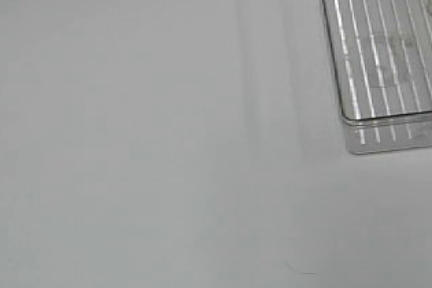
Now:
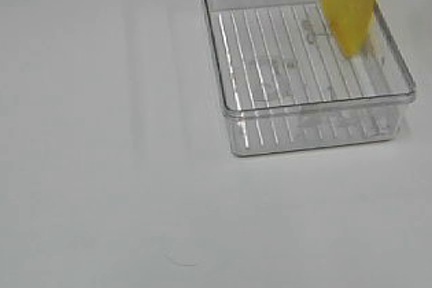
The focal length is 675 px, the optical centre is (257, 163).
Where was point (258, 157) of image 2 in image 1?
[374, 154]
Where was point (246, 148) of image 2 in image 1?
[361, 145]
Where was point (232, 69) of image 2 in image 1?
[346, 49]
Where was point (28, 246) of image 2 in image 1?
[155, 249]
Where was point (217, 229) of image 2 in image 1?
[333, 236]
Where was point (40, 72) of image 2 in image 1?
[154, 53]
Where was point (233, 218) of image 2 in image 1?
[349, 225]
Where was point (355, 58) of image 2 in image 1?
out of view
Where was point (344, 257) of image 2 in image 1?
out of view
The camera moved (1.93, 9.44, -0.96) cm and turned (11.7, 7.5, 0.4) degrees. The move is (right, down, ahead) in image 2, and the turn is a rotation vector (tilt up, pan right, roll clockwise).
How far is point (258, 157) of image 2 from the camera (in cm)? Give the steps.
Same point in image 1: (374, 154)
Lens distortion: small
Without the rotation = (374, 154) rotated by (-11.7, -7.5, -0.4) degrees = (286, 292)
Parallax in y = 292 - 157 = 135 px
Pixels from centre = 292 - 163 = 129 px
Depth = (focal length × move down - pixels from centre × move ahead) / parallax = (675 × 9.44 - 129 × (-0.96)) / 135 = (6372 - (-123.84)) / 135 = 6495.84 / 135 = 48.1 cm
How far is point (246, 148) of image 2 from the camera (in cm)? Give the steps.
Same point in image 1: (361, 145)
Lens distortion: small
Without the rotation = (361, 145) rotated by (-11.7, -7.5, -0.4) degrees = (273, 283)
Parallax in y = 283 - 148 = 135 px
Pixels from centre = 283 - 163 = 120 px
Depth = (focal length × move down - pixels from centre × move ahead) / parallax = (675 × 9.44 - 120 × (-0.96)) / 135 = (6372 - (-115.2)) / 135 = 6487.2 / 135 = 48.1 cm
